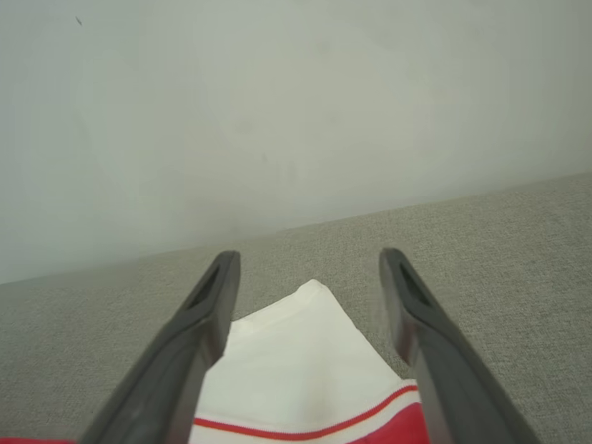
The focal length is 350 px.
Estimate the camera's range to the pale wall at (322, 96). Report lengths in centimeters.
40.1
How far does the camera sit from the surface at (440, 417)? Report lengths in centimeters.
6.2
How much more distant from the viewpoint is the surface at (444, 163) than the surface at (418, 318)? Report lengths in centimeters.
35.0
